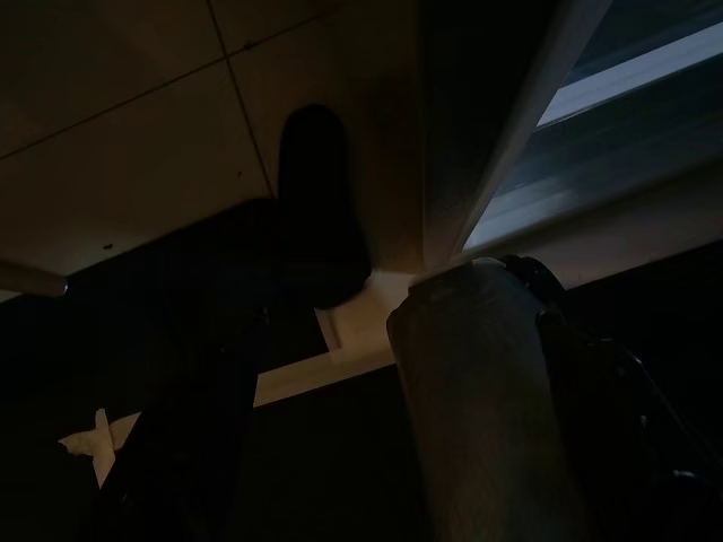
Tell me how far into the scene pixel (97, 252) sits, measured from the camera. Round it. 50cm
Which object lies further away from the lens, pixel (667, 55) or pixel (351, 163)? Pixel (351, 163)
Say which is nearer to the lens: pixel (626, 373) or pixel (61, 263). Pixel (626, 373)
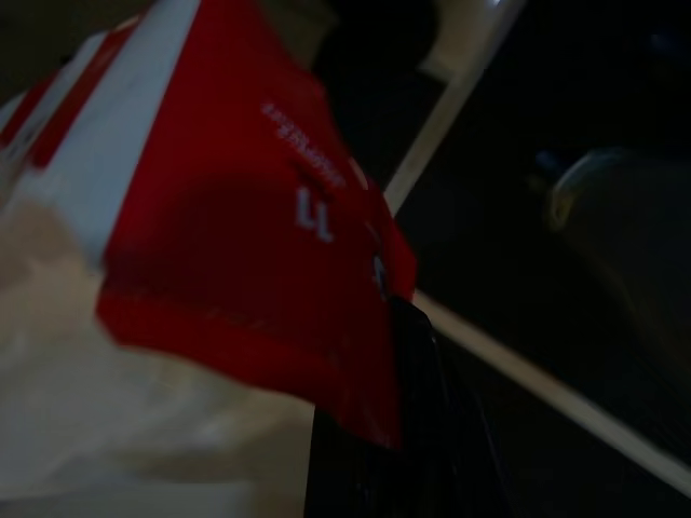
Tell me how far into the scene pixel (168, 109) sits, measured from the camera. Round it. 7cm
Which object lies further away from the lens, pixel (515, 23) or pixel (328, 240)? Pixel (515, 23)
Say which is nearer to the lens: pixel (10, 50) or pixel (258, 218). Pixel (258, 218)
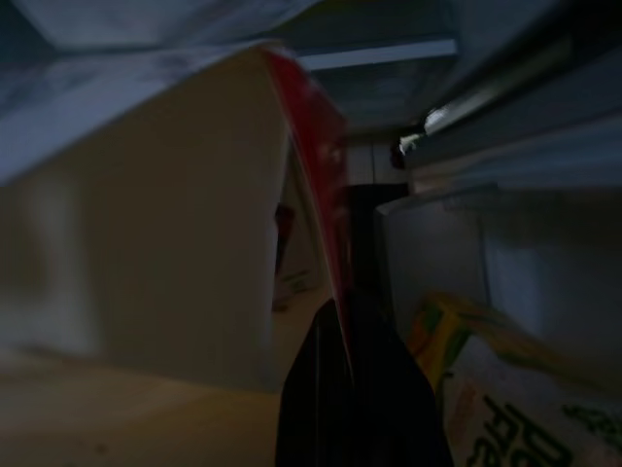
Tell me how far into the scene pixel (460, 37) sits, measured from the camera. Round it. 29cm
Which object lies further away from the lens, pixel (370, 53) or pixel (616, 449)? Pixel (370, 53)
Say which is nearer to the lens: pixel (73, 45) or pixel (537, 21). Pixel (537, 21)
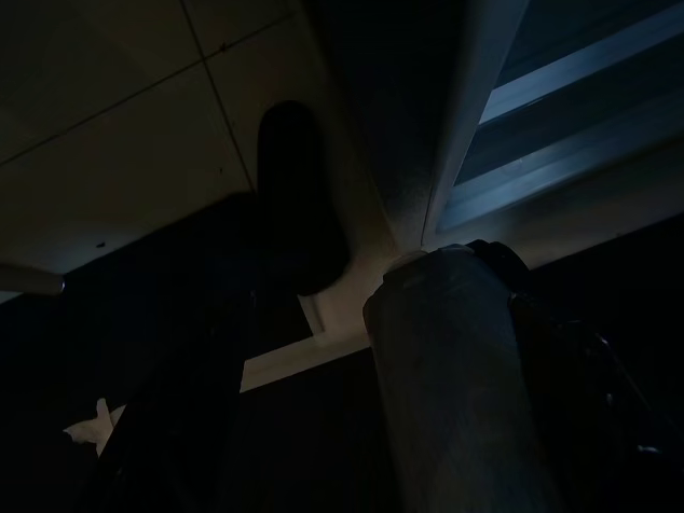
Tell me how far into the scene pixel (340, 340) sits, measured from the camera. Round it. 45cm
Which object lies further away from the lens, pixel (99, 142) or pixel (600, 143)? Pixel (99, 142)
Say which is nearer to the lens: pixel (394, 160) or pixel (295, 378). Pixel (394, 160)
